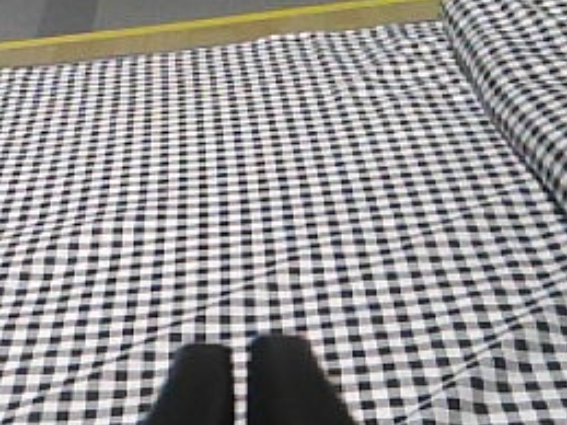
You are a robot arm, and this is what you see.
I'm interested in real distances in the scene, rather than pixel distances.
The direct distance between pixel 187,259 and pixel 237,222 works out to 3 in.
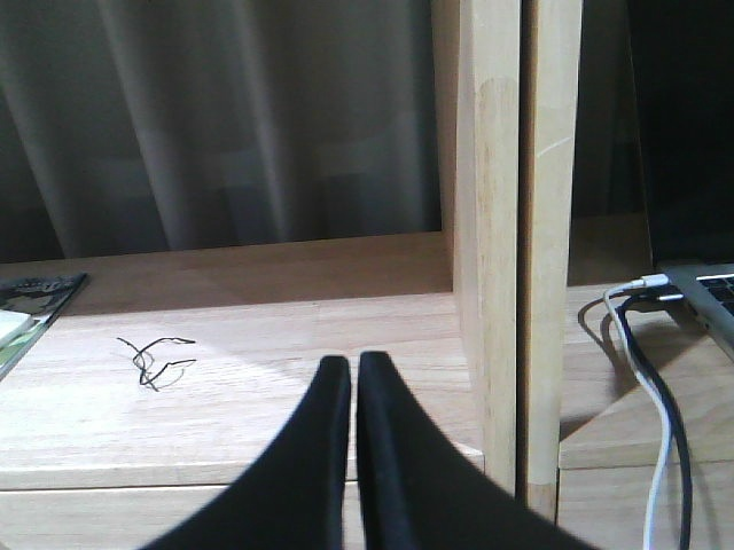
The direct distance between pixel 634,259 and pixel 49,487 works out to 19 in.
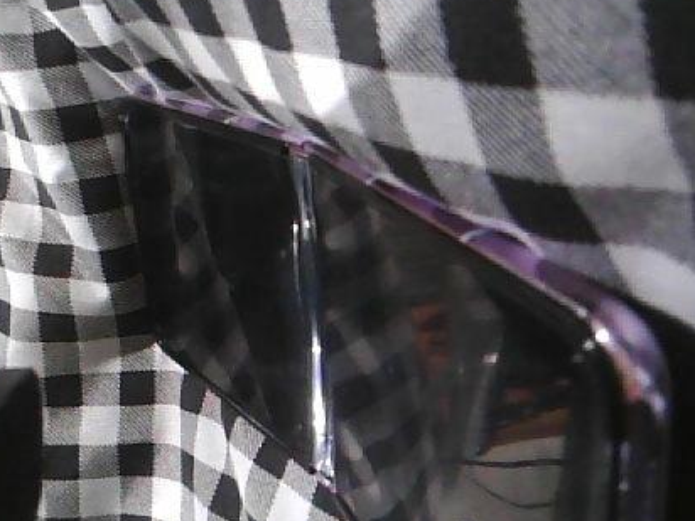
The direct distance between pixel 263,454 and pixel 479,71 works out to 6 in.
